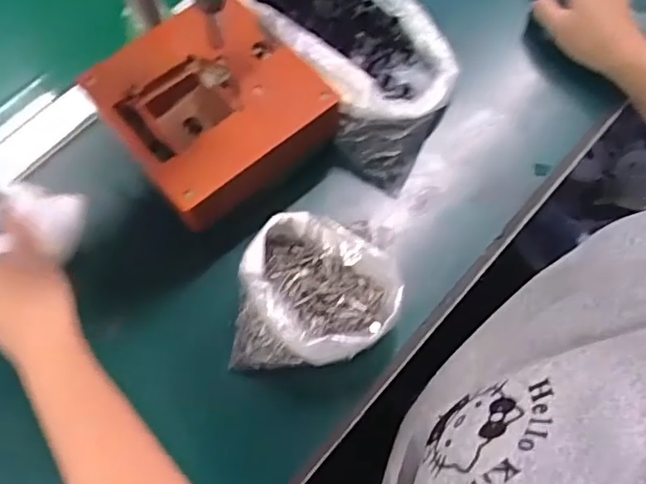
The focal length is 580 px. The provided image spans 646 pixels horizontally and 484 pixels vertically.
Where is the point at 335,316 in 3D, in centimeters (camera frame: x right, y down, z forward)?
(0.9, 5.3, 41.4)

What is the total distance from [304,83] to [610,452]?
13.06 inches

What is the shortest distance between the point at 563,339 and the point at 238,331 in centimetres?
22.6

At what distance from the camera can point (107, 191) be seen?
51.8cm

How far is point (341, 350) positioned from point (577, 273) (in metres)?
0.159

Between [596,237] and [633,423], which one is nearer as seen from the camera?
[633,423]

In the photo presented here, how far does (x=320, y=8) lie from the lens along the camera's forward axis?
54.7 cm

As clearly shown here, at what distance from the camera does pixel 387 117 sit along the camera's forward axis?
1.569 feet

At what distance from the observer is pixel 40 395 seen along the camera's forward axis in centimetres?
34.8

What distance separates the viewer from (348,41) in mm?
550

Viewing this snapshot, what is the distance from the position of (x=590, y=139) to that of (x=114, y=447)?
442 mm

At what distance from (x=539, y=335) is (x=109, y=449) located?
10.79 inches

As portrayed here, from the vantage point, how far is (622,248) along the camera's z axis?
336mm

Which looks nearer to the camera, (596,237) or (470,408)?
(470,408)

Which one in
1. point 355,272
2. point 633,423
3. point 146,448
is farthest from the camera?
point 355,272

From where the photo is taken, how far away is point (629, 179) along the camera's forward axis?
856 mm

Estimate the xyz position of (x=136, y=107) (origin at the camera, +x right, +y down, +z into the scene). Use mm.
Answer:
(-147, -105, 462)

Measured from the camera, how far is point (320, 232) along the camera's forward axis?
1.421 feet

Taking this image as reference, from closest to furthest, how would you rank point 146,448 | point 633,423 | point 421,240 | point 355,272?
point 633,423, point 146,448, point 355,272, point 421,240

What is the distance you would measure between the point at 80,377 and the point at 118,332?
3.42 inches

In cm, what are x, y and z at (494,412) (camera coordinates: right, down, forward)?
(9.1, 9.1, 30.5)

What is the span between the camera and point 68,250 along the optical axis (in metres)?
0.415

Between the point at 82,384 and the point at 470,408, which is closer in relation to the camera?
the point at 470,408
